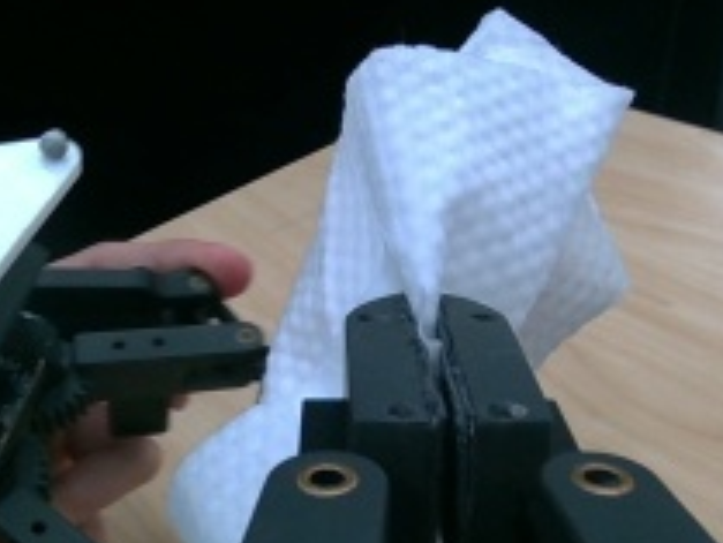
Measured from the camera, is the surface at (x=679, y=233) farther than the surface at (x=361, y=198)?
yes

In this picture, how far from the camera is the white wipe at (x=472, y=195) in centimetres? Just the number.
10.9

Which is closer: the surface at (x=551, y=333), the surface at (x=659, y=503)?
surface at (x=659, y=503)

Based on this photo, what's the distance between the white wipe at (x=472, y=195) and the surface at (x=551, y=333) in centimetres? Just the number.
4.8

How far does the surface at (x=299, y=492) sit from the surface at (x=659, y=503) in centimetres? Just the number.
3.2

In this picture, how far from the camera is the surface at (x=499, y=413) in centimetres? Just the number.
7.6

